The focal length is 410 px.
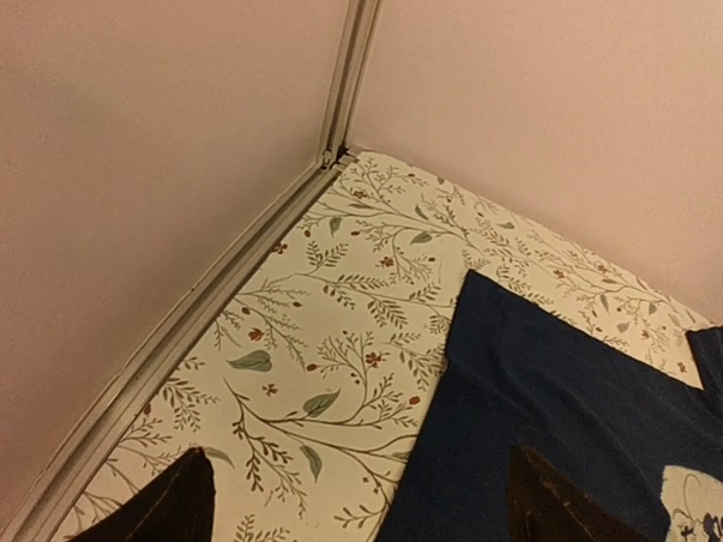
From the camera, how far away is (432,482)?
0.263 m

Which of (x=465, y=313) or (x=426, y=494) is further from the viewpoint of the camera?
(x=465, y=313)

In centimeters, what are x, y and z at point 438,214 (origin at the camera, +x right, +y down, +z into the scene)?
(9.2, -6.8, 48.1)

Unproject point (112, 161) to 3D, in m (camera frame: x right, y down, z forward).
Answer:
(-0.154, -0.067, 0.214)

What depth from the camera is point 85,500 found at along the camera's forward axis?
196 millimetres

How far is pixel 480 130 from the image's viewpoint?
488 millimetres

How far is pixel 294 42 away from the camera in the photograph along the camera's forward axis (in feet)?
1.147

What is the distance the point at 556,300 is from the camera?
1.400 ft

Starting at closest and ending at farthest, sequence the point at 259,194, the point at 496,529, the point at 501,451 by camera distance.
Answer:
the point at 496,529 → the point at 501,451 → the point at 259,194

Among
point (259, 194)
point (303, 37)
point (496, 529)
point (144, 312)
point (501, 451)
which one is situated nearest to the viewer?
point (496, 529)

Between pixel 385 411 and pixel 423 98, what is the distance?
0.383 meters

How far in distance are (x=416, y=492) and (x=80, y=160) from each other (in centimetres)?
30.1

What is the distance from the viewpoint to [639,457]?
0.301 metres

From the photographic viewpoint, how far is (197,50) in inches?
9.30

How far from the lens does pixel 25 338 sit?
0.190 meters

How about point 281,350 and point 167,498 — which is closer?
point 167,498

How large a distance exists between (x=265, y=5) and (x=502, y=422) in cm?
39.1

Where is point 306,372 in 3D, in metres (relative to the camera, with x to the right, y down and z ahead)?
(-0.042, 0.078, 0.305)

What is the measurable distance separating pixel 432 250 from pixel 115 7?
0.364 metres

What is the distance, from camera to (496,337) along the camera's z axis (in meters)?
0.367

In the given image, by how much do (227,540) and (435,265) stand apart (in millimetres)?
316

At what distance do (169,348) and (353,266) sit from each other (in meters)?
0.185

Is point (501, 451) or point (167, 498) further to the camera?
point (501, 451)
